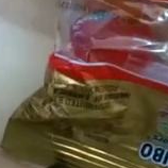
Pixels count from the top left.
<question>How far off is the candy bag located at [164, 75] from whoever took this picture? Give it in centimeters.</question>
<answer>Approx. 9 cm.</answer>
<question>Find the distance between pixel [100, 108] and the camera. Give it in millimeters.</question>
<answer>Approx. 92 mm.</answer>
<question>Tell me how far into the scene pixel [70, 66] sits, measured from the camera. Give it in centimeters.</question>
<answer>Approx. 9 cm.</answer>
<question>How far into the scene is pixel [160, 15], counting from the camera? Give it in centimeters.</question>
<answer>Approx. 9 cm.</answer>
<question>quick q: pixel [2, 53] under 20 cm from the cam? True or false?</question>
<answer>True.</answer>
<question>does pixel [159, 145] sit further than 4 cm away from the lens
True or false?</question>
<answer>True.</answer>
